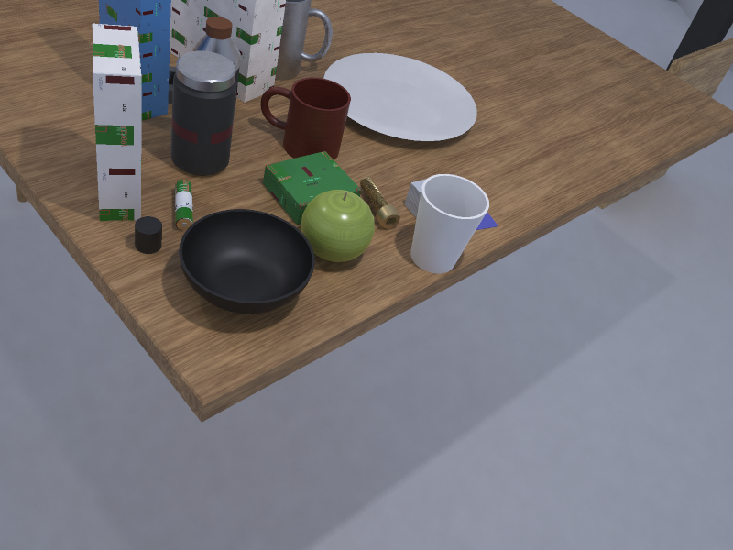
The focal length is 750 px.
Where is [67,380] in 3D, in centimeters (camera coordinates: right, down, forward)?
(-67.9, 24.0, 170.1)

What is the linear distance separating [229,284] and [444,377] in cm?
126.3

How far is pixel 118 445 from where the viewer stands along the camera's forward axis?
1614mm

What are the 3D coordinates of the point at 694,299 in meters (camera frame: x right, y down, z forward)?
(1.046, 0.077, 2.389)

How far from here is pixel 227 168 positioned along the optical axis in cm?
89.0

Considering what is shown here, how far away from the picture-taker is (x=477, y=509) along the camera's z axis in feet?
5.540

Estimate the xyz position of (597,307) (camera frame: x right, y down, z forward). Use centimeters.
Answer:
(69.8, 9.8, 226.2)

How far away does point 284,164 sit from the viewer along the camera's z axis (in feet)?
2.858

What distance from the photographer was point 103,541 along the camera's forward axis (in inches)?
57.67

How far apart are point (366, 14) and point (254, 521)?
3.352 feet

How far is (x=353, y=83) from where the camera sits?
1.074 m

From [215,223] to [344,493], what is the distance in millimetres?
1033

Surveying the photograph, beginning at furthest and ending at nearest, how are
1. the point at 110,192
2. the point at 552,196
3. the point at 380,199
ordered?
1. the point at 552,196
2. the point at 380,199
3. the point at 110,192

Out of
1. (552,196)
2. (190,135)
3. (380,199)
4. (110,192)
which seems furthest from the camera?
(552,196)

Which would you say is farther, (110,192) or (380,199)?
(380,199)

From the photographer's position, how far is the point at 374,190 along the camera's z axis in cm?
88.8

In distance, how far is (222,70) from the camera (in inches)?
31.52

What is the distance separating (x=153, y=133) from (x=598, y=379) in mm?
1523

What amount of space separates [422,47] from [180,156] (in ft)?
1.735

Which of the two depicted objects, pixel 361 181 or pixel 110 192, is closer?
pixel 110 192

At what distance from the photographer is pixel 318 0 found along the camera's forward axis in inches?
49.43

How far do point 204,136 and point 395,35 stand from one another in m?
0.517
